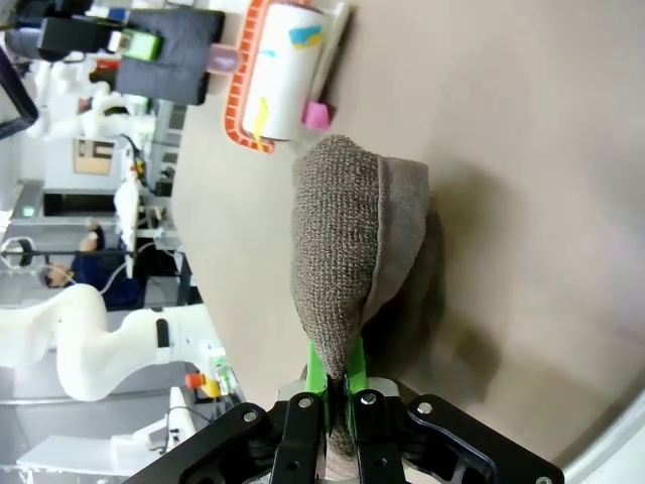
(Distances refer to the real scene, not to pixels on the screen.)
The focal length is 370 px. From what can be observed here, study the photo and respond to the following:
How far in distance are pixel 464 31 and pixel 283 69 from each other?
133 millimetres

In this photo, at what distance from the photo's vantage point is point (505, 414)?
0.156m

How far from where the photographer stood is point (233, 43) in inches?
10.39

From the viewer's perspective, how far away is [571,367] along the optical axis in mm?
130

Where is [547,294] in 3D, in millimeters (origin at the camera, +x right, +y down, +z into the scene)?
(101, 20, 143)

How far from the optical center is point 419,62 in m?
0.202

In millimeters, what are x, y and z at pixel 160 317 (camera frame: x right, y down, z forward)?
(-303, 127, 638)

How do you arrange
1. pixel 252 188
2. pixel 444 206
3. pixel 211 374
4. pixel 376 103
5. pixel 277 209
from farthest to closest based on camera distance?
1. pixel 211 374
2. pixel 252 188
3. pixel 277 209
4. pixel 376 103
5. pixel 444 206

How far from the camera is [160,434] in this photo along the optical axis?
910 millimetres

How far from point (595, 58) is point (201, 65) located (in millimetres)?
277

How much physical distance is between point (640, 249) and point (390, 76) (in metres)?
0.182

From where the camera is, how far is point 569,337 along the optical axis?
133 millimetres

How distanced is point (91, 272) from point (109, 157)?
2.855 feet

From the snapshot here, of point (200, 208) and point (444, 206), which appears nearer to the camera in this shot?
point (444, 206)

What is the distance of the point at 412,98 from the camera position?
20.8 cm

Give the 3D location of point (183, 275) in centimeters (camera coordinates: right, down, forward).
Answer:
(-86.0, 16.4, 217.7)

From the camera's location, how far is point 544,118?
0.141 meters

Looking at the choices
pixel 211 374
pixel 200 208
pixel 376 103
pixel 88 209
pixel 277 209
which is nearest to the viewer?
pixel 376 103

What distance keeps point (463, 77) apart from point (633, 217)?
0.116 meters

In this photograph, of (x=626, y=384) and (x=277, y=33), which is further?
(x=277, y=33)

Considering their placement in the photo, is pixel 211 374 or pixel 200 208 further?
pixel 211 374

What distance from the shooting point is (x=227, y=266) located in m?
0.462

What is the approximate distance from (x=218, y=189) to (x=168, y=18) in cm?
26.6
